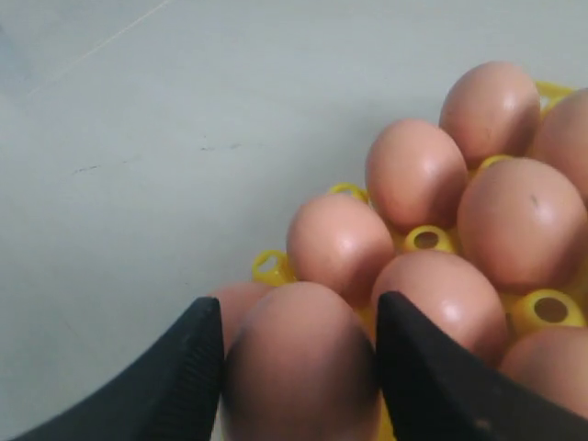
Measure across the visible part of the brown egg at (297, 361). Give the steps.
Physical size: about 3.6 cm
Endpoints: (226, 361), (373, 361)
Size in pixels = 373 - 226 = 147 px
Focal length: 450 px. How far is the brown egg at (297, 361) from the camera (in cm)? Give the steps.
Distance from the camera = focal length * physical size / size in pixels = 450 * 3.6 / 147 = 11.0 cm
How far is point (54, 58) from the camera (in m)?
0.644
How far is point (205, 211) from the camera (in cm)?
31.8
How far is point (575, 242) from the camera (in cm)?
15.0
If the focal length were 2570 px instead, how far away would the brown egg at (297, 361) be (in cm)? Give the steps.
Distance from the camera = focal length * physical size / size in pixels = 2570 * 3.6 / 147 = 62.9 cm
